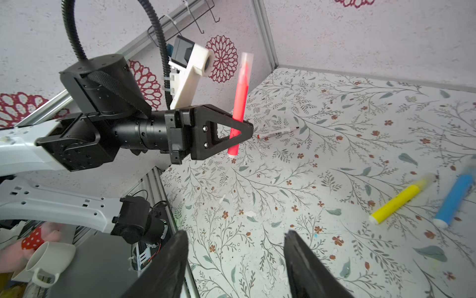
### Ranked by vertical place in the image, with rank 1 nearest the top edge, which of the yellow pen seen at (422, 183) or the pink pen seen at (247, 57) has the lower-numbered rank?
the pink pen

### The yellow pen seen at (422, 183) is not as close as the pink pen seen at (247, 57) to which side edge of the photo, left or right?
left

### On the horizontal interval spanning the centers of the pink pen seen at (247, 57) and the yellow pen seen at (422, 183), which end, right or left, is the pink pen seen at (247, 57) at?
left

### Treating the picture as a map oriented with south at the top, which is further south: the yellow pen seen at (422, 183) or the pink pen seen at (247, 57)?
the pink pen

